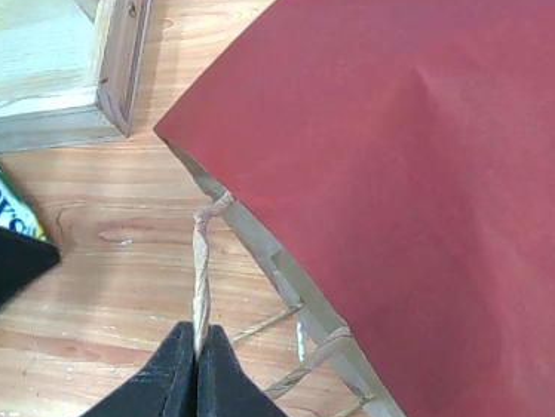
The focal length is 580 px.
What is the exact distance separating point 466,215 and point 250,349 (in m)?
0.200

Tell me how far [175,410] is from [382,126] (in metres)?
0.163

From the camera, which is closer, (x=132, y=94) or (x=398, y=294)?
(x=398, y=294)

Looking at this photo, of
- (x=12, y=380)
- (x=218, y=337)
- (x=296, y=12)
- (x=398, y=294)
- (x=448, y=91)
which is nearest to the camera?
(x=218, y=337)

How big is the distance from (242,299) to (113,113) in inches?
7.19

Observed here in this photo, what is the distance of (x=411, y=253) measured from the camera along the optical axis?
214 millimetres

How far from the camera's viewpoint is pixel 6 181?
0.463 meters

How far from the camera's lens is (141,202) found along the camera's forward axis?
0.444m

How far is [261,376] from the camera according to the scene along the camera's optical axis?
366mm

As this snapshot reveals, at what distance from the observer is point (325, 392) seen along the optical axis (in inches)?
13.84

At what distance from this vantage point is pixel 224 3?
502 mm

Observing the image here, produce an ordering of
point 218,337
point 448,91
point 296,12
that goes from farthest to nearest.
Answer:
point 296,12
point 448,91
point 218,337

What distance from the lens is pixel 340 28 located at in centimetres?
27.2

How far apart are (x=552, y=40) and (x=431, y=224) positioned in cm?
8.8

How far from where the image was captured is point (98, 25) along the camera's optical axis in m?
0.458

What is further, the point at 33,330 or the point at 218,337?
the point at 33,330

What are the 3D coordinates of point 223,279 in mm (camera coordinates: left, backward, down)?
(38, -400, 50)

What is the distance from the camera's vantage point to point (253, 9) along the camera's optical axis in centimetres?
49.3

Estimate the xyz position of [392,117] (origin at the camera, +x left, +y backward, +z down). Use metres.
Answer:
(-0.043, -0.228, -0.034)

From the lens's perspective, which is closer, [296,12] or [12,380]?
[296,12]

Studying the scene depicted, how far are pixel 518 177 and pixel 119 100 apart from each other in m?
0.332

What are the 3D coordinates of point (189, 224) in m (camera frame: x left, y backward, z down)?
(0.066, -0.425, 0.012)
